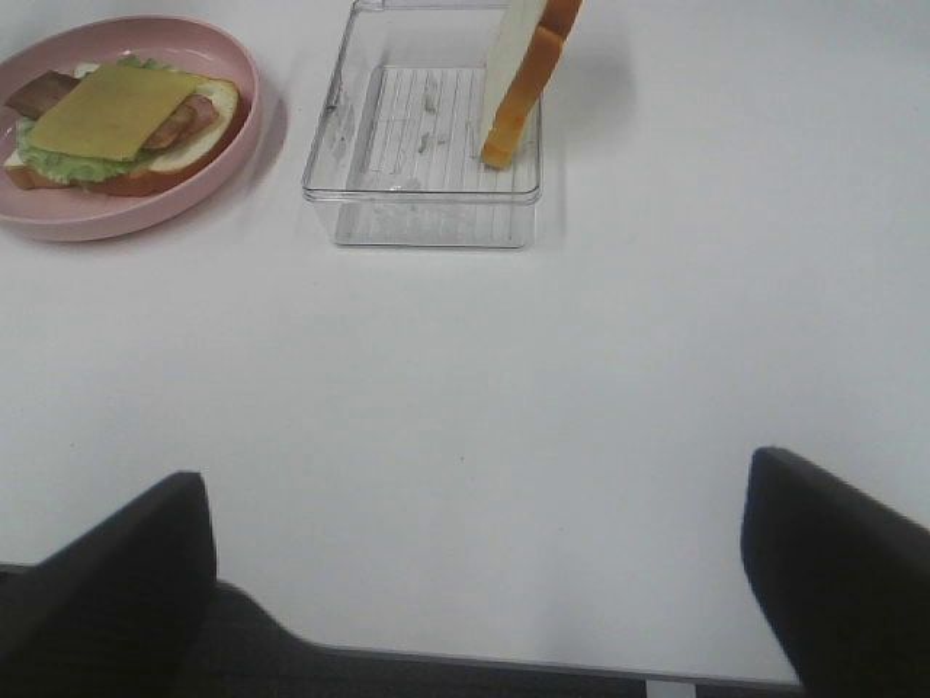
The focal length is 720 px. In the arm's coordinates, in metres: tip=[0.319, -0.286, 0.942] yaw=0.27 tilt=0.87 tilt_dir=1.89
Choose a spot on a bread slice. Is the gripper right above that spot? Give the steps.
Bread slice: at (525, 57)
Where the gripper would land: (482, 640)
Error right in the picture ≈ 0.029 m
Error up in the picture ≈ 0.281 m
Picture right, in the arm's axes = (cos(yaw), sin(yaw)) = (cos(0.27), sin(0.27)) = (0.964, 0.267)
Picture up, in the arm's axes = (-sin(yaw), cos(yaw)) = (-0.267, 0.964)
Move = error right × picture right + error up × picture up = 0.029 × (0.964, 0.267) + 0.281 × (-0.267, 0.964) = (-0.047, 0.279) m
Goal = tip + move = (0.319, -0.286) + (-0.047, 0.279) = (0.272, -0.007) m
Distance to move = √((-0.047)² + 0.279²) = 0.283 m
Lined up (within 0.02 m)? 0.283 ≥ 0.02, so no
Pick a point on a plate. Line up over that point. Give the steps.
Plate: at (47, 214)
Where the gripper would land: (482, 640)
Error right in the picture ≈ -0.262 m
Error up in the picture ≈ 0.246 m
Picture right, in the arm's axes = (cos(yaw), sin(yaw)) = (cos(0.27), sin(0.27)) = (0.964, 0.267)
Picture up, in the arm's axes = (-sin(yaw), cos(yaw)) = (-0.267, 0.964)
Move = error right × picture right + error up × picture up = -0.262 × (0.964, 0.267) + 0.246 × (-0.267, 0.964) = (-0.318, 0.167) m
Goal = tip + move = (0.319, -0.286) + (-0.318, 0.167) = (0.001, -0.119) m
Distance to move = √((-0.318)² + 0.167²) = 0.359 m
Lined up to begin with (within 0.02 m)? 0.359 ≥ 0.02, so no
